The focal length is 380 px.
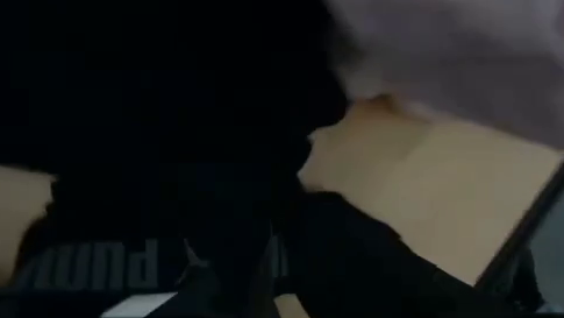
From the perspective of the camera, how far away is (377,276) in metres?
0.080

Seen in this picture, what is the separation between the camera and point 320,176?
278 mm

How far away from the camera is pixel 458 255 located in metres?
0.313

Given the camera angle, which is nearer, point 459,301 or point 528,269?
point 459,301

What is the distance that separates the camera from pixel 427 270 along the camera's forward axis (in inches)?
2.93

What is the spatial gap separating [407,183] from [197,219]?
16.6cm

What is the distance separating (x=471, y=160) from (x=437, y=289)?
0.273 m

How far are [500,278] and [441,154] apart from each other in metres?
0.126

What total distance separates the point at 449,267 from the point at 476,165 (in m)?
0.086

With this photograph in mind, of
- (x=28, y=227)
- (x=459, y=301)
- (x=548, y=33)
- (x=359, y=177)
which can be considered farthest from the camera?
(x=359, y=177)

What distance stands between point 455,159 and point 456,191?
27 mm

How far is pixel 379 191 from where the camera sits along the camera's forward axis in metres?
0.292

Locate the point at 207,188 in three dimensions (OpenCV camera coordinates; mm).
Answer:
(-45, 18, 228)

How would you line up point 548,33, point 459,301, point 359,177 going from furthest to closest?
point 359,177 → point 548,33 → point 459,301

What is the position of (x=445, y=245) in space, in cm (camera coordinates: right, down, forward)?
(13.5, 7.1, 31.0)

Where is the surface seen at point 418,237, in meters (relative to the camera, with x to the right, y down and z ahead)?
(0.110, 0.063, 0.304)

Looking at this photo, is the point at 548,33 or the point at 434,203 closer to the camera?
the point at 548,33

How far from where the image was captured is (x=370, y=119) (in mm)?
283

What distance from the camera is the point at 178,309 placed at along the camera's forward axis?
5.9 centimetres

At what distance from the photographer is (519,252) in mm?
326

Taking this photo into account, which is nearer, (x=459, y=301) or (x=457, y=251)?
(x=459, y=301)

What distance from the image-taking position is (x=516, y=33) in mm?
118

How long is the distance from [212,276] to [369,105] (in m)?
0.233
